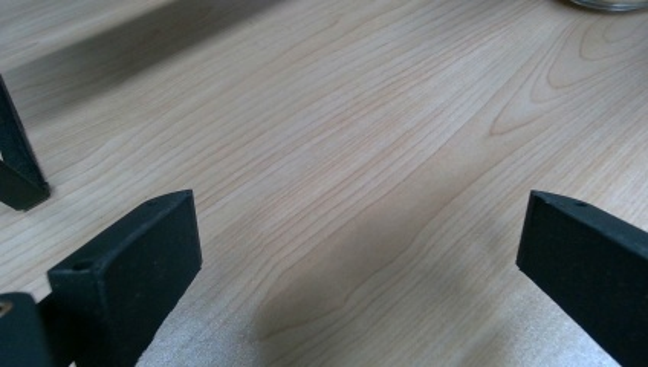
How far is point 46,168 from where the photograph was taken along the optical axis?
146 mm

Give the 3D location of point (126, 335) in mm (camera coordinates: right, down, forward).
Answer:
(-37, 29, 61)

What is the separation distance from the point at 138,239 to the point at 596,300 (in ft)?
0.303

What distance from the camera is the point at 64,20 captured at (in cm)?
23.0

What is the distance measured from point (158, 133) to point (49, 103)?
0.074 meters

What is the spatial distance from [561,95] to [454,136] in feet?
0.187

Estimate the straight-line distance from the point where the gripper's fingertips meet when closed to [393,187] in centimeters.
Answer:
2.1

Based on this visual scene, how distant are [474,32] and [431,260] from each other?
141 millimetres

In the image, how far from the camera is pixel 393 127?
0.472ft

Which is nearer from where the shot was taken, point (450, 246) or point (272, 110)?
point (450, 246)

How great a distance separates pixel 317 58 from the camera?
0.586 ft

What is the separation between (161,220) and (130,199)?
2.85 inches

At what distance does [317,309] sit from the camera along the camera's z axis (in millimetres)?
101

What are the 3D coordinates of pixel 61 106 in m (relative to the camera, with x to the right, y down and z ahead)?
(-0.136, -0.040, 0.172)

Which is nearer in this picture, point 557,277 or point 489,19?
point 557,277

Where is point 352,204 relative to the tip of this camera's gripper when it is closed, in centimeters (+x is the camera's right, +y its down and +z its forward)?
(0.0, 0.1, 1.0)

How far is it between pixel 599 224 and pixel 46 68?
266mm

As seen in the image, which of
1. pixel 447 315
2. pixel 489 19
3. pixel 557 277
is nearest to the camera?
pixel 557 277

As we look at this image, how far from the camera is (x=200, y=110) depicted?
0.160m

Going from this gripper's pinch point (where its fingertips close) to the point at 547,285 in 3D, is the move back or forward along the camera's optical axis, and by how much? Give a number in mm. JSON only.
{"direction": "back", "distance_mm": 34}

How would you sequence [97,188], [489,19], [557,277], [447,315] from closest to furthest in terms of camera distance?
[557,277], [447,315], [97,188], [489,19]

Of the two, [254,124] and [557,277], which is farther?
[254,124]

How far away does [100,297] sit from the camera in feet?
0.183

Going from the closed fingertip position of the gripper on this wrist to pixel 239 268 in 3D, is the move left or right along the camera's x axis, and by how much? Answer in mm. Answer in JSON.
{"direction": "left", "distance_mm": 39}

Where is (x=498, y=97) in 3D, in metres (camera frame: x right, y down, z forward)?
(0.081, -0.039, 0.150)

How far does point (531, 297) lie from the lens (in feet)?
0.323

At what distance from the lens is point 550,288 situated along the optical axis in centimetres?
7.7
